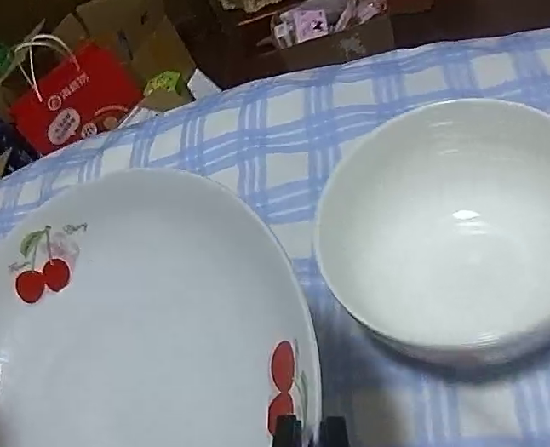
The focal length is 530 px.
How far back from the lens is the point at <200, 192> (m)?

0.187 m

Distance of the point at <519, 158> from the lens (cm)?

24.3 cm

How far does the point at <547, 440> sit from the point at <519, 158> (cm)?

13.7 cm

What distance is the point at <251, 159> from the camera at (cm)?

36.2 cm

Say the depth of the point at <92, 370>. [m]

0.198 m

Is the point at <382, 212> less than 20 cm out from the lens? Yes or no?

No

